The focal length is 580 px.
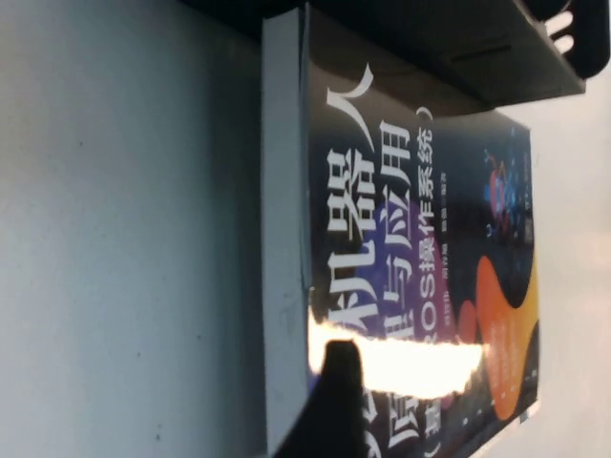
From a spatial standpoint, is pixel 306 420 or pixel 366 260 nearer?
pixel 306 420

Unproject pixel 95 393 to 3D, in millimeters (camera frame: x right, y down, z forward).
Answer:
(-56, 41, 159)

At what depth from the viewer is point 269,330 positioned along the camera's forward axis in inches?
6.84

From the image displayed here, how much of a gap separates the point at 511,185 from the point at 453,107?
3.51 inches

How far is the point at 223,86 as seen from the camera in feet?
0.667

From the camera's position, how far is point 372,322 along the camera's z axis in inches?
7.65

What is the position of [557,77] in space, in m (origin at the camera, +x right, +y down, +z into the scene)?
(0.111, -0.072, 0.256)

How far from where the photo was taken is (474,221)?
27.7 cm

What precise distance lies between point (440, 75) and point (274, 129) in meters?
0.103

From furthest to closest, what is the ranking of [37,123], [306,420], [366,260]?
[366,260] > [37,123] > [306,420]

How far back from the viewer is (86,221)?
15.9cm

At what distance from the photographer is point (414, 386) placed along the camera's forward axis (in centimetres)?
21.8

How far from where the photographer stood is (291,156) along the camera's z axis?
171 millimetres

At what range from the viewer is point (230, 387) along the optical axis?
20.0 centimetres

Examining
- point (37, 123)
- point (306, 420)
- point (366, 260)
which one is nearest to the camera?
point (306, 420)

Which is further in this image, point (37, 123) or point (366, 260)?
point (366, 260)

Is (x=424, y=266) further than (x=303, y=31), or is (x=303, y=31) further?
(x=424, y=266)

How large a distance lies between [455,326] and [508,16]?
5.00 inches

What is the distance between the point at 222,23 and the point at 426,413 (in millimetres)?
163

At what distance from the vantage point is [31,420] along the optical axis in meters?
0.145

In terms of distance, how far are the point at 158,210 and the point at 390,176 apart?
3.28 inches

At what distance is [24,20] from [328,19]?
3.39 inches

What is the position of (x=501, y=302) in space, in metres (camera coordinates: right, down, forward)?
(0.105, 0.032, 0.307)
